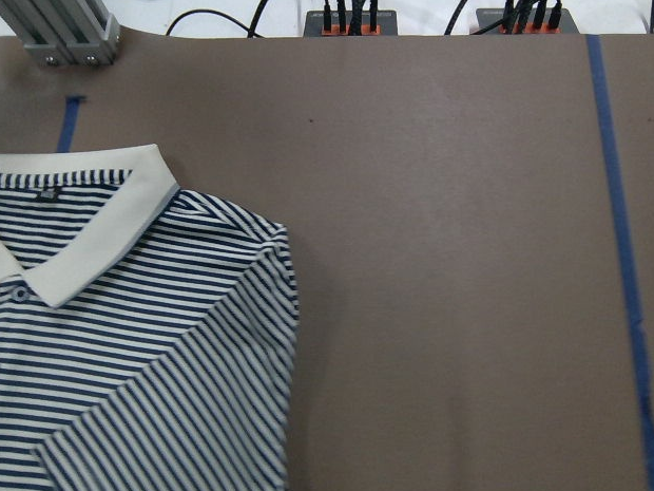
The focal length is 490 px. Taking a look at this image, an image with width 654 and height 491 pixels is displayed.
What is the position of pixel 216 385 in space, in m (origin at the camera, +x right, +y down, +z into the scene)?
(-0.069, 0.088, 0.308)

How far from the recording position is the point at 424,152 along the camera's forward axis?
1.162ft

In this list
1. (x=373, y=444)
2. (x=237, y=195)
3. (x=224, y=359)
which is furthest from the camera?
(x=237, y=195)

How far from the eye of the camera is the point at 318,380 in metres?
0.306

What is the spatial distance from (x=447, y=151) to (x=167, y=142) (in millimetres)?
209

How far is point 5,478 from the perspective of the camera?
0.292 meters

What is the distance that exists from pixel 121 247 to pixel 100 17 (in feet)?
0.588

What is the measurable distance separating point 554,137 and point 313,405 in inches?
9.98

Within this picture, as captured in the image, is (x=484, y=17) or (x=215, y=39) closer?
(x=215, y=39)

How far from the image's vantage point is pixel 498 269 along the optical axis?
324 millimetres

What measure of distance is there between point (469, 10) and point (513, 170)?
0.816ft

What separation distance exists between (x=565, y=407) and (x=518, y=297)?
71 mm

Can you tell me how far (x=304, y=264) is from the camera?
33.2 centimetres

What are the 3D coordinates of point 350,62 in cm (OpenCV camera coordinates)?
(1.9, -14.3, 38.2)

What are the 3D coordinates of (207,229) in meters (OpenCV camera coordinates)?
(-0.082, -0.011, 0.336)

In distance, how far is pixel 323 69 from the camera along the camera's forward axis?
1.252 feet

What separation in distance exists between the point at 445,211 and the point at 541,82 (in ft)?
0.433

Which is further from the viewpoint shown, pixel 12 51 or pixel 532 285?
pixel 12 51

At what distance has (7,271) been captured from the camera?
12.94 inches

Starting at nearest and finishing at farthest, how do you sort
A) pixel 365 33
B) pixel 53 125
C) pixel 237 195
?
pixel 237 195 → pixel 53 125 → pixel 365 33

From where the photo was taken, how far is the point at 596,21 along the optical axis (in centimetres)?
51.0

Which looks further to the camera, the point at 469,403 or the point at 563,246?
the point at 563,246

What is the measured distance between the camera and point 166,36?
15.60 inches
